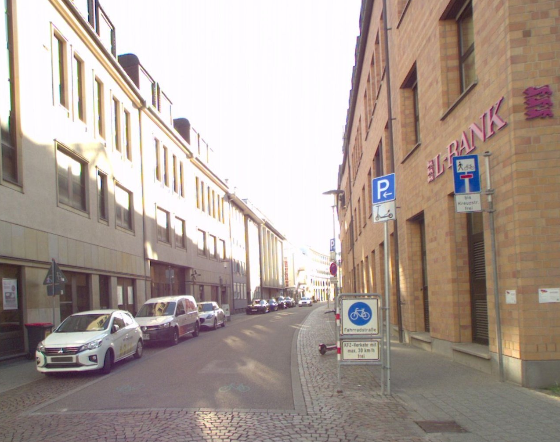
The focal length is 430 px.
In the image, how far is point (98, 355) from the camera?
8589 millimetres

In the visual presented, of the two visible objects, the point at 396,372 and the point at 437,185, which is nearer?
the point at 396,372

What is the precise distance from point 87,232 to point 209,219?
20256 millimetres

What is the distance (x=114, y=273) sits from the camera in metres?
17.7

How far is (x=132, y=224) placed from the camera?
20908mm

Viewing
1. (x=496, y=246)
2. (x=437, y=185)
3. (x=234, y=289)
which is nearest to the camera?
(x=496, y=246)

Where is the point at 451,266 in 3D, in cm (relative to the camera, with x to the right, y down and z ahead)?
(358, 102, 985)

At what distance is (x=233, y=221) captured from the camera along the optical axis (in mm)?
44564

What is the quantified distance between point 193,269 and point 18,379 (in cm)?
2189

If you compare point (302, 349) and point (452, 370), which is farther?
point (302, 349)

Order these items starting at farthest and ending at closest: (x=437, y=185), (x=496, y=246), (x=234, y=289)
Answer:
(x=234, y=289) → (x=437, y=185) → (x=496, y=246)

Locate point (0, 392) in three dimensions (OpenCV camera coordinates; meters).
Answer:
(-5.49, 3.25, 7.20)

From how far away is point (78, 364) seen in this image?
8.57m

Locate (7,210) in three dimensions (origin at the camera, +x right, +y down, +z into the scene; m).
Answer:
(-7.61, -0.37, 11.05)

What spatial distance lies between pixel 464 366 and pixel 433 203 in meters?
3.84

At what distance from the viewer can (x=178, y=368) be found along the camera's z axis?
9017 millimetres

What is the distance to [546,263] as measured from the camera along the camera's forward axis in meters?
7.21

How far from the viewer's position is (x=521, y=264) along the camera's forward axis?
724cm

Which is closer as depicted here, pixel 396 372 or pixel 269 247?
pixel 396 372

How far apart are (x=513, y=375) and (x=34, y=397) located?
26.9 ft

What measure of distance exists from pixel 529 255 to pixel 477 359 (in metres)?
2.37

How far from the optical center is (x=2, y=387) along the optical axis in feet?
25.3

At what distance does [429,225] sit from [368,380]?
4.74 m
